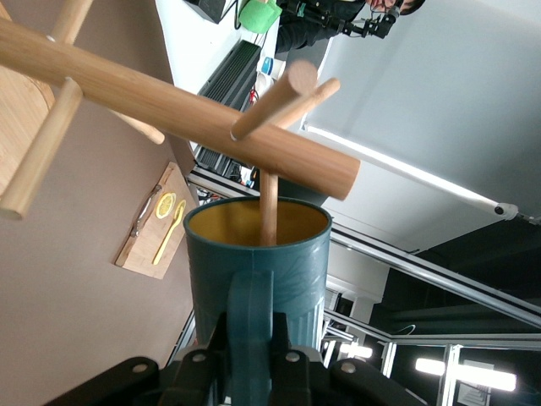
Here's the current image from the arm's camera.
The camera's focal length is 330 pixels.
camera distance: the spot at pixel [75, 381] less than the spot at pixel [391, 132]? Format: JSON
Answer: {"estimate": true}
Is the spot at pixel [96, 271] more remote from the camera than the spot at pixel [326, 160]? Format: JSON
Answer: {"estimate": true}
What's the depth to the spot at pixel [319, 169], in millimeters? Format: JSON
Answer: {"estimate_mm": 167}
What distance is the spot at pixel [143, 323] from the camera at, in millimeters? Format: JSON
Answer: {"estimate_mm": 1003}
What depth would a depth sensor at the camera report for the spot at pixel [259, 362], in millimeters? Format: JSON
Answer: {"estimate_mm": 126}
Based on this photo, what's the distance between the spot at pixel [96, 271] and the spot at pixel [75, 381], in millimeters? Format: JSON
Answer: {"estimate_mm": 283}
